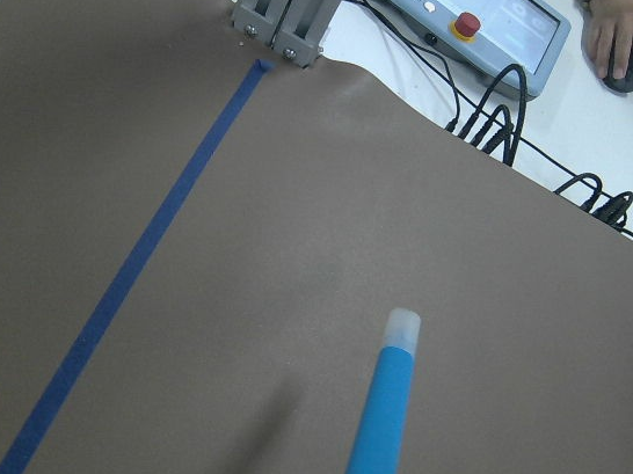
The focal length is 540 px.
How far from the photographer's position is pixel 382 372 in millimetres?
219

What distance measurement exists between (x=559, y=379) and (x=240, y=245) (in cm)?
24.1

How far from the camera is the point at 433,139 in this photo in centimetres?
43.9

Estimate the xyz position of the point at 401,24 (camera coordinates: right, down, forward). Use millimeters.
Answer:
(107, -266, 669)

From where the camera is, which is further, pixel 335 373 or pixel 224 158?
pixel 224 158

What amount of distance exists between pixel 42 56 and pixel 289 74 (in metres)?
0.166

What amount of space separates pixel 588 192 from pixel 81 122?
546mm

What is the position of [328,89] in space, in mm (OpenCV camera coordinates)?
(9, -113, 412)

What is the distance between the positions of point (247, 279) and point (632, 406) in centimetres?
29.7

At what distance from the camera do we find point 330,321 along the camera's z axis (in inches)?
12.86

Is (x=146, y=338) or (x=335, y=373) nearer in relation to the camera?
(x=146, y=338)

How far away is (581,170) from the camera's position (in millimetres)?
679

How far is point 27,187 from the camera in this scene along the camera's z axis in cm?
29.1

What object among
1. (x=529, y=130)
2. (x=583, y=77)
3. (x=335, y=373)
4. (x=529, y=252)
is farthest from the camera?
(x=583, y=77)

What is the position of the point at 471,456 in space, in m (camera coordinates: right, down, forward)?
(0.092, 0.131, 0.323)

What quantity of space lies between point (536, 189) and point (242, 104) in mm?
261

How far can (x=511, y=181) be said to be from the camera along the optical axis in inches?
17.90

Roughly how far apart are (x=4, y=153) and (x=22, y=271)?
0.235 ft

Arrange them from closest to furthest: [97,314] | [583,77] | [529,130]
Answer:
1. [97,314]
2. [529,130]
3. [583,77]

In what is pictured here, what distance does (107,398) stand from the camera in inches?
10.24

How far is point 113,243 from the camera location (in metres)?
0.296

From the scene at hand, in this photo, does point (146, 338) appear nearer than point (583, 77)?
Yes

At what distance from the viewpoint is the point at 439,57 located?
0.669 m
